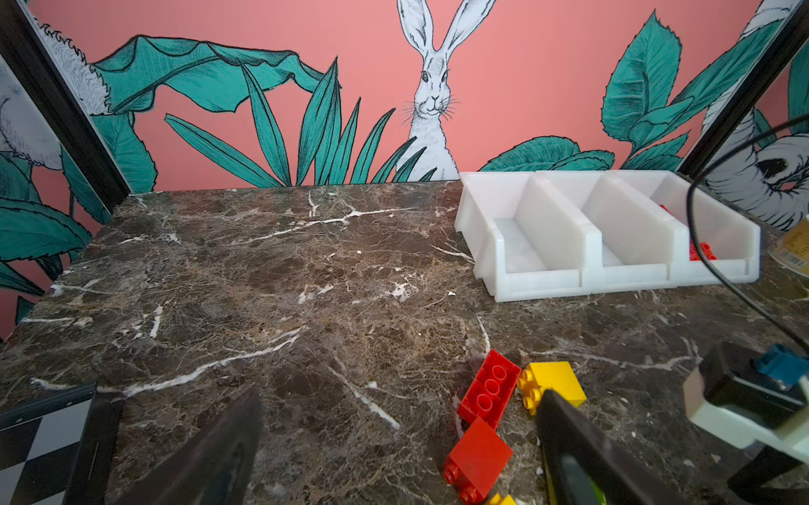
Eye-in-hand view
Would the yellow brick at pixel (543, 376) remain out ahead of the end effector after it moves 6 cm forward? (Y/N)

Y.

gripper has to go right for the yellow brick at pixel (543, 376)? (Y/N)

Y.

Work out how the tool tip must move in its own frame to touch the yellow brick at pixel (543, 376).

Right by 13.1 cm, then down by 12.5 cm, then forward by 11.4 cm.

